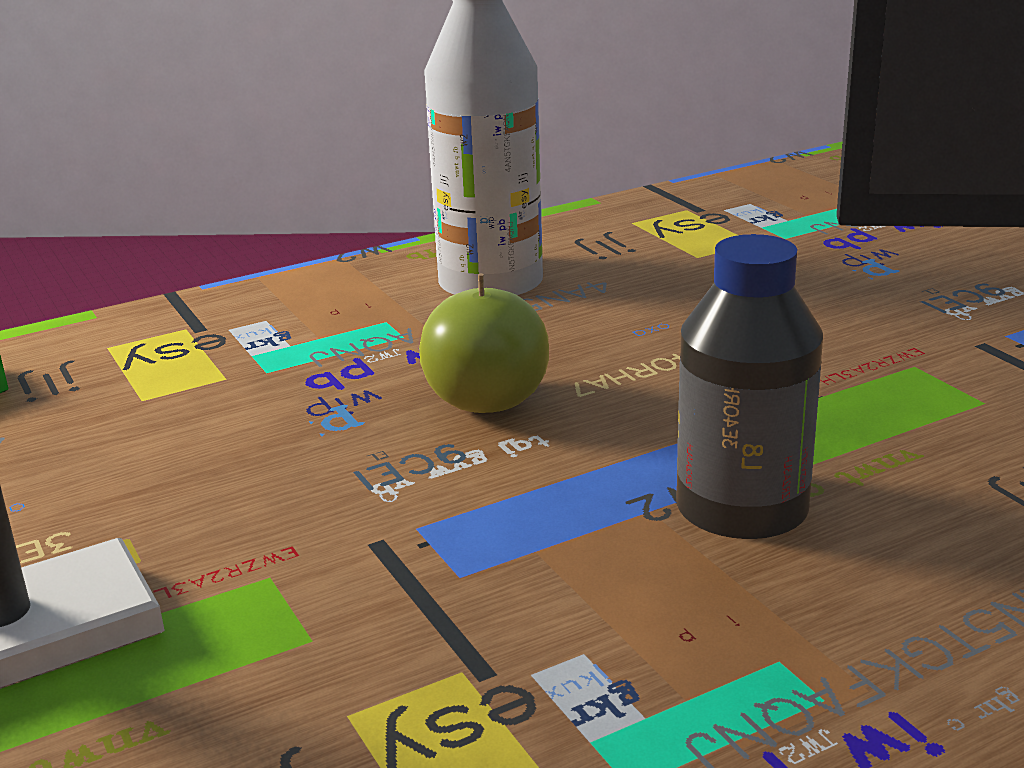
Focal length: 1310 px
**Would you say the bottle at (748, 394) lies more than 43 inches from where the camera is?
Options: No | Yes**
No

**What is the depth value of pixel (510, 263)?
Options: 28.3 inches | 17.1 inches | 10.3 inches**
28.3 inches

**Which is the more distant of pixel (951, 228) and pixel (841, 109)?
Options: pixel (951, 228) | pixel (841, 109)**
pixel (841, 109)

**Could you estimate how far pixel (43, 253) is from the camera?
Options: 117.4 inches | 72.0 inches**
117.4 inches

